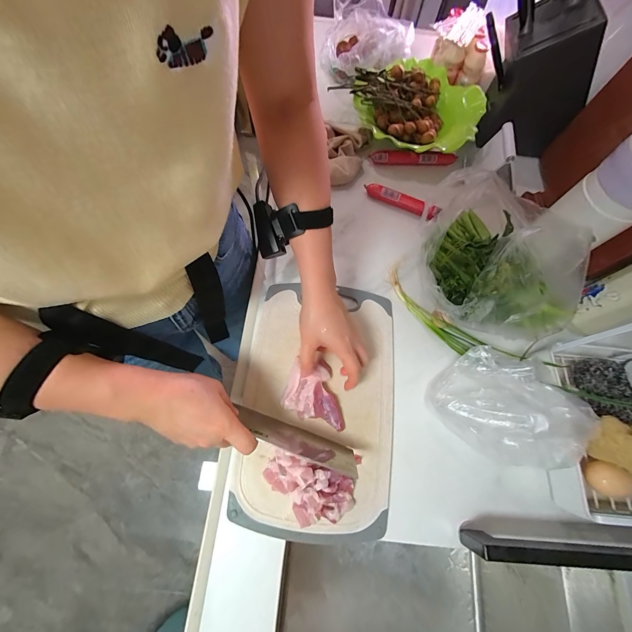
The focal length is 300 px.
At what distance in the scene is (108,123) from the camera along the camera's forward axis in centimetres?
16.2

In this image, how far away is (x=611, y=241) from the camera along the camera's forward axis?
1.473ft

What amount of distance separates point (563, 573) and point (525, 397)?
0.235 metres

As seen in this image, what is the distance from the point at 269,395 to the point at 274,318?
4.61 inches

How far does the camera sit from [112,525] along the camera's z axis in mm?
1032

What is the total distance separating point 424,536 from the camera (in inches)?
14.80

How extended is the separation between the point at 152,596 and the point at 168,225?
1.285 metres

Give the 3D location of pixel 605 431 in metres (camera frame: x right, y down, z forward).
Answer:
(0.340, 0.135, 0.347)

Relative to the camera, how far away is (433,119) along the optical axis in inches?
23.81

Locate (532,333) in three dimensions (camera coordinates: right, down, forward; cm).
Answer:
(33.1, 2.7, 45.1)

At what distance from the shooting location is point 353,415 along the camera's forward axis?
413mm

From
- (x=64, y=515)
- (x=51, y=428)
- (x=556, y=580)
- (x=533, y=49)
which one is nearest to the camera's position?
(x=556, y=580)

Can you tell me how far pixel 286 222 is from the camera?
13.86 inches

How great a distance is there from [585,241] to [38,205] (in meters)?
0.524

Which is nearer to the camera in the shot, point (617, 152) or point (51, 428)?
point (617, 152)

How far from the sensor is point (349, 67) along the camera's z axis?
61.5cm

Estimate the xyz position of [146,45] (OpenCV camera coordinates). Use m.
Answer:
(-0.083, -0.132, 0.145)

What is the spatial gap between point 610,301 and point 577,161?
0.294 meters

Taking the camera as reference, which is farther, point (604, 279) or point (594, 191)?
point (604, 279)

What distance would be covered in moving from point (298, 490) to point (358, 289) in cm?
29.9

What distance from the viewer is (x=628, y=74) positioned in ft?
1.564

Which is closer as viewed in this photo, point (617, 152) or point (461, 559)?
point (617, 152)

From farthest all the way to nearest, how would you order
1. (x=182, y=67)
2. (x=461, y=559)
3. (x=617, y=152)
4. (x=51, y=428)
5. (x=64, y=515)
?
1. (x=51, y=428)
2. (x=64, y=515)
3. (x=461, y=559)
4. (x=617, y=152)
5. (x=182, y=67)
